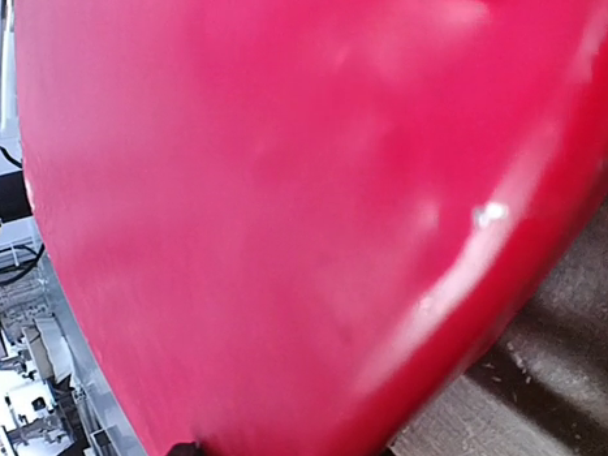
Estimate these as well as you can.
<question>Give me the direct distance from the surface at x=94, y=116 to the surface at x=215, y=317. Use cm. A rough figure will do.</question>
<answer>6 cm</answer>
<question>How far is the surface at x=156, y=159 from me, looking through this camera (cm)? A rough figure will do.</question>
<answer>8 cm</answer>
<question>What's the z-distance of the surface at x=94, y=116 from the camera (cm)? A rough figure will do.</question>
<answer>10 cm</answer>
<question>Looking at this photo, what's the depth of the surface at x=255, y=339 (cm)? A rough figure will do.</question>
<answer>7 cm</answer>
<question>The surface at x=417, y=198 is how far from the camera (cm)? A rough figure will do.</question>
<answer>5 cm</answer>
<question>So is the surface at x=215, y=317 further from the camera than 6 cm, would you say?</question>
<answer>yep</answer>
